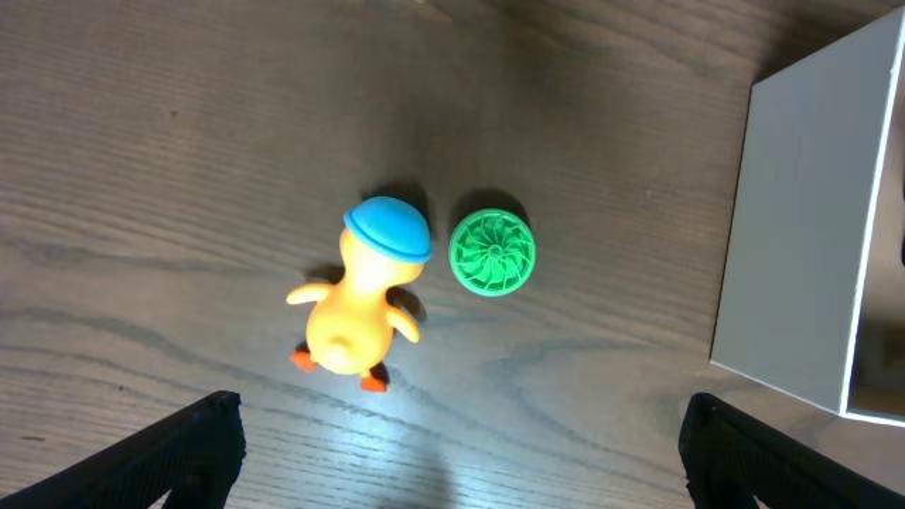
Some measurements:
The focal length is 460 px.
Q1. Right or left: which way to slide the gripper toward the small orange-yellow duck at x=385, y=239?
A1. Left

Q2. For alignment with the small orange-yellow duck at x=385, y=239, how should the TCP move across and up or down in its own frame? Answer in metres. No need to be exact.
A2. 0.04 m to the left, then 0.03 m down

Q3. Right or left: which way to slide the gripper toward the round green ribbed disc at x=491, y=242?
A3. Right

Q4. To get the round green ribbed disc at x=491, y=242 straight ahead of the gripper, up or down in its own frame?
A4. Down

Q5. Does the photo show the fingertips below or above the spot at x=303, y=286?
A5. Below

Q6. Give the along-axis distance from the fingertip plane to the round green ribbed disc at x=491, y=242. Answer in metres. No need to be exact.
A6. ~0.18 m

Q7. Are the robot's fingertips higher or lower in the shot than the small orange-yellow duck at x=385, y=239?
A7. Lower

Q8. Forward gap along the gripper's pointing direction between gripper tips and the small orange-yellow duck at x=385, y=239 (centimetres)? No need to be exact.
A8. ~15 cm

